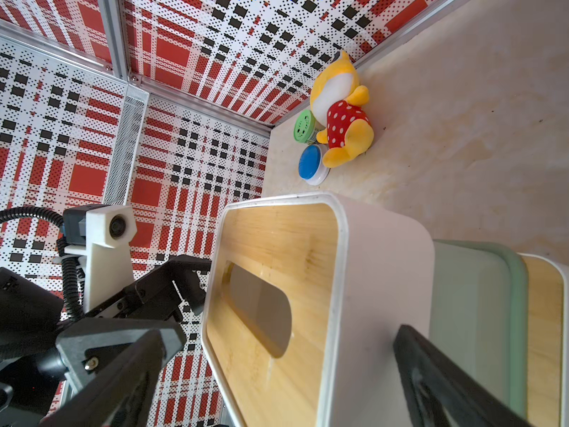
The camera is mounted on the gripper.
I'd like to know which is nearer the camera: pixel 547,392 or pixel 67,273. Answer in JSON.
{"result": "pixel 547,392"}
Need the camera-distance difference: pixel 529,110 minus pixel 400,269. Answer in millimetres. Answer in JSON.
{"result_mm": 154}
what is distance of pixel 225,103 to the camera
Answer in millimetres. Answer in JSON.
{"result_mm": 760}
